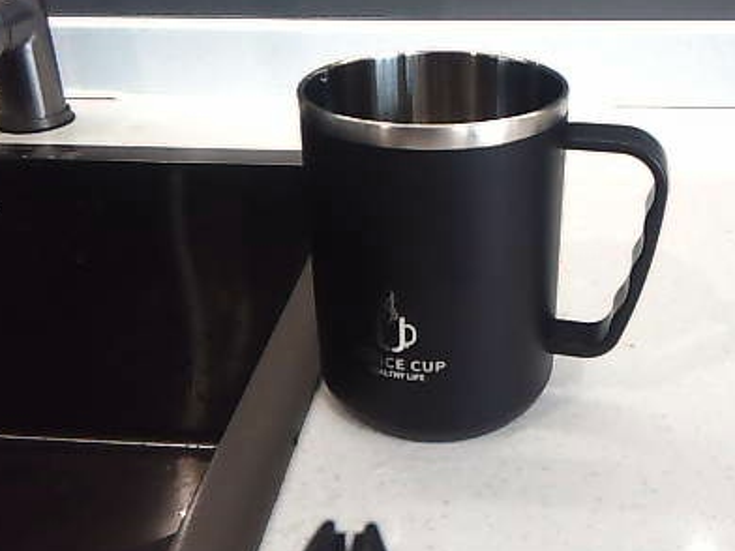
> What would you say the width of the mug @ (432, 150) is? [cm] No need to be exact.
Something like 10 cm.
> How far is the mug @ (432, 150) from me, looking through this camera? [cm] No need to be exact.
Approximately 23 cm.
